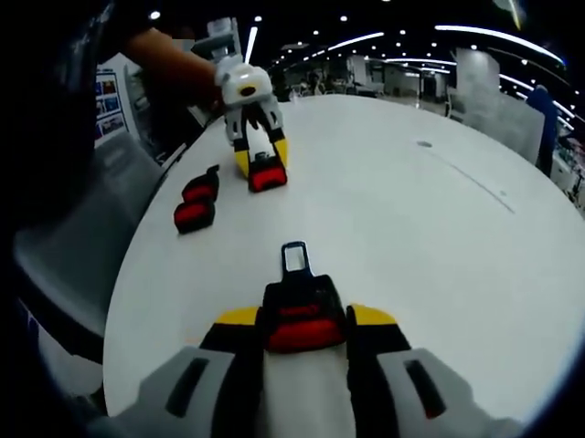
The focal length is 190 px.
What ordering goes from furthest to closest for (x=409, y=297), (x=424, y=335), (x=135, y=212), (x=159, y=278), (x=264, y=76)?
1. (x=135, y=212)
2. (x=264, y=76)
3. (x=159, y=278)
4. (x=409, y=297)
5. (x=424, y=335)

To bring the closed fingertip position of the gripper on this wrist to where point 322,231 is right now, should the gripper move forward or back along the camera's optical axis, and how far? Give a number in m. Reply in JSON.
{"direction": "forward", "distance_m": 0.063}

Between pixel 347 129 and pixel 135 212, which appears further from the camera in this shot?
pixel 347 129

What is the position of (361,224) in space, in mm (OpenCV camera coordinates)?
(63, 0, 189)

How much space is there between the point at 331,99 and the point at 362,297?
50.26 inches

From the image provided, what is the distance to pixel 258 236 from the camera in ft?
0.64

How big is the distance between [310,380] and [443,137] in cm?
61.8

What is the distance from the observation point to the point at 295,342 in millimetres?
95

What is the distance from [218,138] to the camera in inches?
23.95

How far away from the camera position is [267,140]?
0.45 m

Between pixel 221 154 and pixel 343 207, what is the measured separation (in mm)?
365

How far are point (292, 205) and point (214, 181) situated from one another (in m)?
0.14

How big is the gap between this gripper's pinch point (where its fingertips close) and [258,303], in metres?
0.04

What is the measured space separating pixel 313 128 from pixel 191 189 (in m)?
0.39

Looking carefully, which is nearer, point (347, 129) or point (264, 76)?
point (264, 76)

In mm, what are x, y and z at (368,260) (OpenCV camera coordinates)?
(59, 31, 155)

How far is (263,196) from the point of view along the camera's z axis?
251mm

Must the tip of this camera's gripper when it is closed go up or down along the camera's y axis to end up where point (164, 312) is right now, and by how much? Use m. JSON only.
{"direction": "down", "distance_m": 0.021}

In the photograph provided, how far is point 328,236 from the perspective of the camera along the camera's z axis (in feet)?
0.60

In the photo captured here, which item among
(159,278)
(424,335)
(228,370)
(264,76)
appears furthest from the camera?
(264,76)

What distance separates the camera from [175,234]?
8.67 inches

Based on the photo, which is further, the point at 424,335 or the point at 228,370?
the point at 424,335

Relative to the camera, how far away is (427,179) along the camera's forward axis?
0.779ft

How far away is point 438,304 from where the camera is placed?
0.11 meters

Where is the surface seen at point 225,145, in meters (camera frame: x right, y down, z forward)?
(-0.214, -0.229, 0.499)

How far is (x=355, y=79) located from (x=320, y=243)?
6.14 meters

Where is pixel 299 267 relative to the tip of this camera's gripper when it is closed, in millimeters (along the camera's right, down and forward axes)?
(-4, -25, 34)
